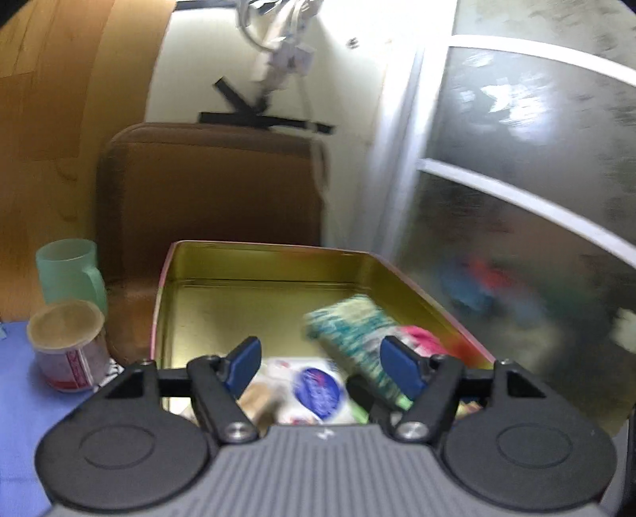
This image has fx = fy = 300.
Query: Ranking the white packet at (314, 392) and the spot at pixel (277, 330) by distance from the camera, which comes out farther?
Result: the spot at pixel (277, 330)
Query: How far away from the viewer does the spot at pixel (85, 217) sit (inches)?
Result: 11.4 in
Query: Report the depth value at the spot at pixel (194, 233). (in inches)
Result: 14.6 in
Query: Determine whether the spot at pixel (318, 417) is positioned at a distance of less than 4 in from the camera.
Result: no
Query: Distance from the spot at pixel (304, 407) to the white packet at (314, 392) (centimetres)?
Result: 2.0 cm
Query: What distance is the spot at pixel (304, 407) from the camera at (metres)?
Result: 0.227 m
